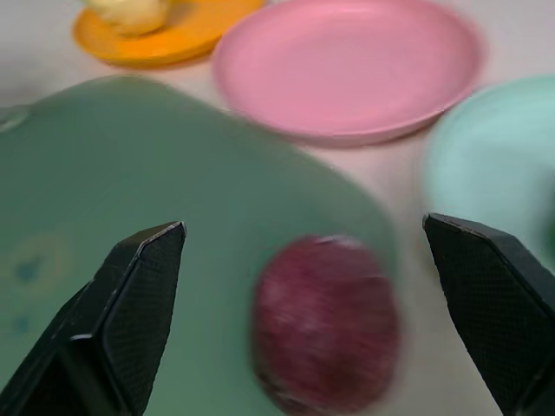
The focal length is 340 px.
<question>How much extra depth does the spot at (x=189, y=99) have over the spot at (x=121, y=243)? In inches, please.</question>
<answer>8.0</answer>
<question>depth of the spot at (x=181, y=94)
In inches, please.</question>
<answer>11.3</answer>
<question>How far away from the viewer does the spot at (x=365, y=91) sit? In inches, please.</question>
<answer>10.0</answer>
<question>Estimate the camera's range to the spot at (x=40, y=271). In inches, please.</question>
<answer>7.7</answer>
<question>How far away does the spot at (x=283, y=102) sit from the point where this was shot? In inches, please.</question>
<answer>10.3</answer>
<question>Tell me the distance from the viewpoint to the spot at (x=462, y=175). In inches, please.</question>
<answer>7.4</answer>
<question>If you measured straight from the spot at (x=365, y=91) to the spot at (x=40, y=271) with a ruler, what would you get? In inches, please.</question>
<answer>9.6</answer>
